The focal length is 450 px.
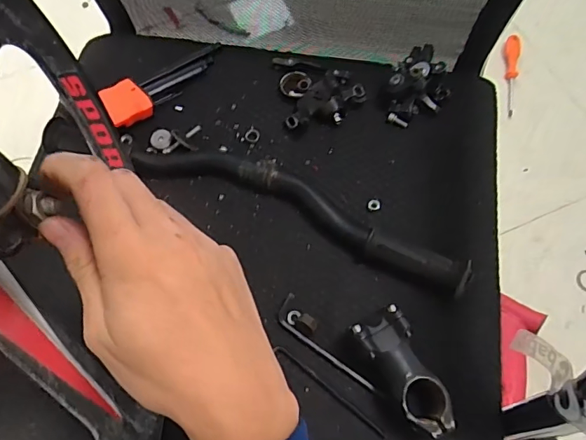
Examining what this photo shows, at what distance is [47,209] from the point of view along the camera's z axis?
214mm

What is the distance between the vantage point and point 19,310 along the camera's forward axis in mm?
258

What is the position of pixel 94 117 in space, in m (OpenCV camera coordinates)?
(-0.173, -0.089, 0.394)

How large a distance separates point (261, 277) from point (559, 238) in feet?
2.13

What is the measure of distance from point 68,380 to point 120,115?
25.5 centimetres

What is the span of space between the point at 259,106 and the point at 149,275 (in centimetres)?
30.9

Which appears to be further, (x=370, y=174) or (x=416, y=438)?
(x=370, y=174)

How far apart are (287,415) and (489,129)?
1.210 feet

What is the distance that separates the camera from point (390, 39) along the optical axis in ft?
1.64

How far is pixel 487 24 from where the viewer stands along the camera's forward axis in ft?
1.49

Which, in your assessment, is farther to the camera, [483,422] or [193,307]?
[483,422]

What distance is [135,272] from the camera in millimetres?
196

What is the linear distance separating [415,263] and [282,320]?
0.12m

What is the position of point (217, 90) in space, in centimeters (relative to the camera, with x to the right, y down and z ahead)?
(-8.0, -13.7, 48.1)

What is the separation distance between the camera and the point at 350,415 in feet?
1.15

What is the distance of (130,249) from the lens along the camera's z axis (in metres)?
0.20

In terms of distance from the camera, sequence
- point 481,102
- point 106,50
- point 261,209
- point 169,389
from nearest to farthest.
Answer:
point 169,389
point 261,209
point 481,102
point 106,50

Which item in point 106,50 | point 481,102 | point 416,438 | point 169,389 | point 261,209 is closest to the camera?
point 169,389

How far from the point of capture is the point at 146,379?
0.20m

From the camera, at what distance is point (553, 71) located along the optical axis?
3.226ft

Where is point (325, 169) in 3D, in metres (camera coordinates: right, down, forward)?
(0.032, -0.050, 0.442)

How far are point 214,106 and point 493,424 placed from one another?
386 millimetres

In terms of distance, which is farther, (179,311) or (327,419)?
(327,419)
